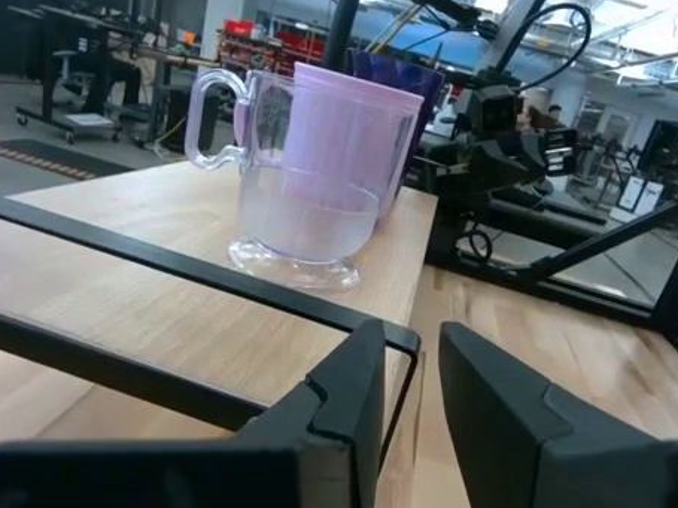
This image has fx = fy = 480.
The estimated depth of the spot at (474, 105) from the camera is 55 cm.
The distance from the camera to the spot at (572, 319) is 66 cm.
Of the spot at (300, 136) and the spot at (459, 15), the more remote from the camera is the spot at (459, 15).
